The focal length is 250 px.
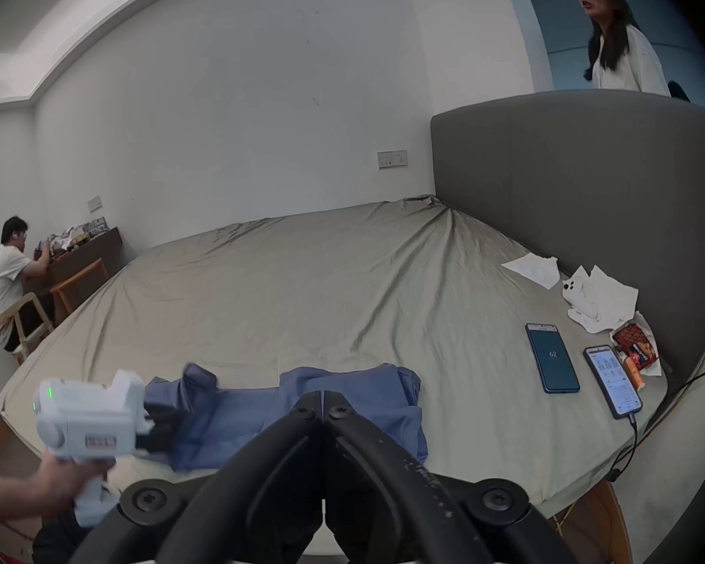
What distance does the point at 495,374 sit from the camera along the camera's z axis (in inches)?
13.72

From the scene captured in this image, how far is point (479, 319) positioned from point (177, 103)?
1.817 meters

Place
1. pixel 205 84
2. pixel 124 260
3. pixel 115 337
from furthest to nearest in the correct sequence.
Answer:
pixel 124 260 > pixel 205 84 > pixel 115 337

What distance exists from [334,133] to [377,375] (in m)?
1.336

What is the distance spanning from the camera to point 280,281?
27.78 inches

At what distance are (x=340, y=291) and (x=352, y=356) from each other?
0.745 ft

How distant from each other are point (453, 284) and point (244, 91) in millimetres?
1454

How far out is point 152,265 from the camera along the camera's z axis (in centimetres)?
104.4

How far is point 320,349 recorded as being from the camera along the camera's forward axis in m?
0.451

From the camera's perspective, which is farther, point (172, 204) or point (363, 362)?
point (172, 204)

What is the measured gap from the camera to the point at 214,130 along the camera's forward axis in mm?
1145

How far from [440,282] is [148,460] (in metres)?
0.702

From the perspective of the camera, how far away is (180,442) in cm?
24.9

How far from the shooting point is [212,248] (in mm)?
1094

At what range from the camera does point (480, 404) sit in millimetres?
310

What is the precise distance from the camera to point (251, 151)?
48.99 inches

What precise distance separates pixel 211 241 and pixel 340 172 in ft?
2.712

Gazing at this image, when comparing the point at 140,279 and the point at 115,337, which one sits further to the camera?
the point at 140,279

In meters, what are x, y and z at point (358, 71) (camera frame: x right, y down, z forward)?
(0.065, -1.175, 1.087)

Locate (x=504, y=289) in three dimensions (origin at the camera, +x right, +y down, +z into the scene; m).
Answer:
(0.371, 0.017, 0.544)

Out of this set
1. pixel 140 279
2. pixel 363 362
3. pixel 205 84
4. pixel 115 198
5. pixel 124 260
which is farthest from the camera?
pixel 124 260

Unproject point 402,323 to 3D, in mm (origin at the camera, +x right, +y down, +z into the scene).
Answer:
(99, 82, 488)
